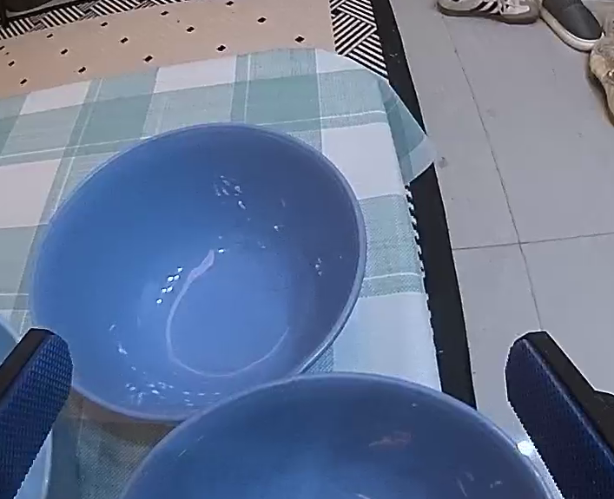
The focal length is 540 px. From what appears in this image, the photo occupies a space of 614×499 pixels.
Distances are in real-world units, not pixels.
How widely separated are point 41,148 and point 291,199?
0.31 metres

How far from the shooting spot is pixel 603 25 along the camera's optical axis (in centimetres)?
130.4

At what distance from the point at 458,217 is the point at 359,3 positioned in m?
0.83

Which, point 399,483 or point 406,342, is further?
point 406,342

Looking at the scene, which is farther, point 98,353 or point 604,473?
point 98,353

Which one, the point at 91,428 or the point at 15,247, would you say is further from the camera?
the point at 15,247

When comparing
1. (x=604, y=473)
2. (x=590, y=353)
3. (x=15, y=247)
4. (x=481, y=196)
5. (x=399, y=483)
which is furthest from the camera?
(x=481, y=196)

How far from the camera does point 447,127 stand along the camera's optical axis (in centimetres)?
116.8

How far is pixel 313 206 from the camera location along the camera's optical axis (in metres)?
0.32

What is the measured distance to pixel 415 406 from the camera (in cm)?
22.3

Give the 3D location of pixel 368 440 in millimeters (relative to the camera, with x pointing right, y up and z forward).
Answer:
(29, -90, 239)

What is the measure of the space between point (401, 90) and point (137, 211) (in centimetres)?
102.6

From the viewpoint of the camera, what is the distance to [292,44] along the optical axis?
4.517ft

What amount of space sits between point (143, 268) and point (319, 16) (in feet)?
4.33

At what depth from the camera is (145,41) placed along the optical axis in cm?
148.2

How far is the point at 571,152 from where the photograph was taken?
108.4cm

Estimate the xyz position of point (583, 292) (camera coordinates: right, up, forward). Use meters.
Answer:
(0.512, -0.090, 0.896)

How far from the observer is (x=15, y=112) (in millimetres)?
532

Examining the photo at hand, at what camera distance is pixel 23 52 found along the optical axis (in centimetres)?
155.8

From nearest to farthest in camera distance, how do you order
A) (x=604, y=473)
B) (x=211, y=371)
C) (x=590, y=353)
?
(x=604, y=473)
(x=211, y=371)
(x=590, y=353)

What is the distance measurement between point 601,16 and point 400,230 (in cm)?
144.7

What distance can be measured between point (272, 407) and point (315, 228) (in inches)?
4.98

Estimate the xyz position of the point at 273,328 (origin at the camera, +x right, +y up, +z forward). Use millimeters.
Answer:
(-21, -49, 326)
